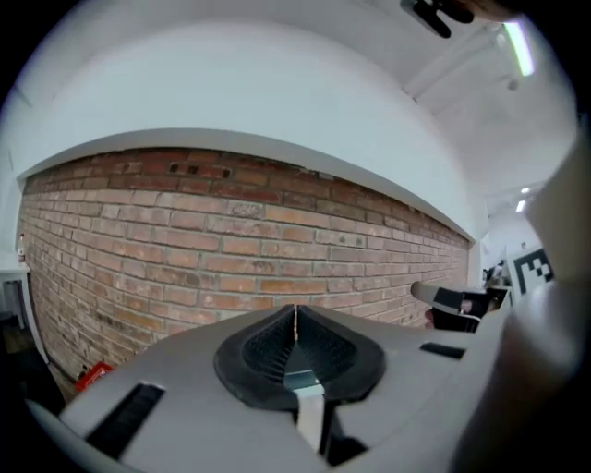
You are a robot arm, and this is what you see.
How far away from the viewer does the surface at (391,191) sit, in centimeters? 52.8 centimeters
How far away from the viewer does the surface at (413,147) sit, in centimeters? 56.4 centimeters
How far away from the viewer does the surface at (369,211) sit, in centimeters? 58.3 centimeters
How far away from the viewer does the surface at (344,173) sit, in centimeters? 45.4 centimeters
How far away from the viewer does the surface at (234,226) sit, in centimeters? 41.2 centimeters
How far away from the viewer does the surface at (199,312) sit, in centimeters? 35.1 centimeters
